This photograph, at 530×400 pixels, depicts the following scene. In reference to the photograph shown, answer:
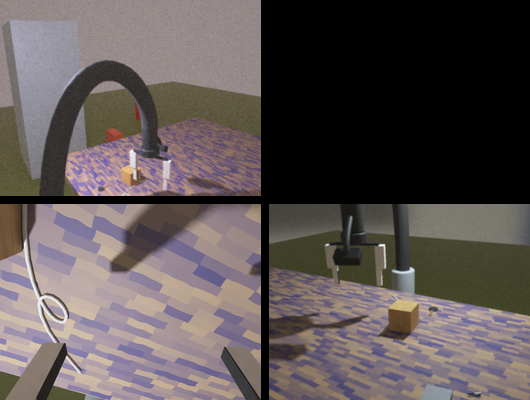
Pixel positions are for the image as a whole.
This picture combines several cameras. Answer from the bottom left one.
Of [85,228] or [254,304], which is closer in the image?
[85,228]

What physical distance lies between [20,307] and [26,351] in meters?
0.068

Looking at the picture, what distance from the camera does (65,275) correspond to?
0.177 m

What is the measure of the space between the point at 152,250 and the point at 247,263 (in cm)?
9.4

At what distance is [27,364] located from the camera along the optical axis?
0.241 meters

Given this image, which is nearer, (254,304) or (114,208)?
(114,208)

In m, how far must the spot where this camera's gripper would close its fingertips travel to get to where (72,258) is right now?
0.112

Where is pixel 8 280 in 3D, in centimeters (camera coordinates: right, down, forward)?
(-12.7, -2.2, 18.1)

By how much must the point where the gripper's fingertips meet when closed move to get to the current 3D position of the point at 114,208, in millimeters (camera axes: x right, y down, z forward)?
(-23, -112, 30)

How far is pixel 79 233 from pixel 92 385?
21.5 centimetres

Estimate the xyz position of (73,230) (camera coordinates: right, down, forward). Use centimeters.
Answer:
(-5.1, -6.4, 15.7)

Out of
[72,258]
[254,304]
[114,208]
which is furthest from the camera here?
[254,304]

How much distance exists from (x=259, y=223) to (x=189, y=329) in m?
0.124

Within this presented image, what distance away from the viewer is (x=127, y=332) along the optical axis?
21.2 centimetres

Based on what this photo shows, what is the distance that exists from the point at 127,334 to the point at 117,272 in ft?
0.262

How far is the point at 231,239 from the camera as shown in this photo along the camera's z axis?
0.159 meters

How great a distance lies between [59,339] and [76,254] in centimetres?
11.2

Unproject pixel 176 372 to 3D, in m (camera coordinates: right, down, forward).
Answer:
(0.064, 0.099, 0.246)

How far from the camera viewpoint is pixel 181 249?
164 mm

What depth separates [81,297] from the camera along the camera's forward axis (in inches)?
7.46

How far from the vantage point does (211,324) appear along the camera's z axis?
20.5 centimetres

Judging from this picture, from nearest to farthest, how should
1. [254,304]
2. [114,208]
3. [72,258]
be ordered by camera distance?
1. [114,208]
2. [72,258]
3. [254,304]

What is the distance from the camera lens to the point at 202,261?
0.169 meters

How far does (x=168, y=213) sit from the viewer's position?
0.490ft

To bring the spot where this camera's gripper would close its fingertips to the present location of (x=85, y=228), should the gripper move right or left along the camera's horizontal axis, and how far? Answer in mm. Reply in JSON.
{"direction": "left", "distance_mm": 49}
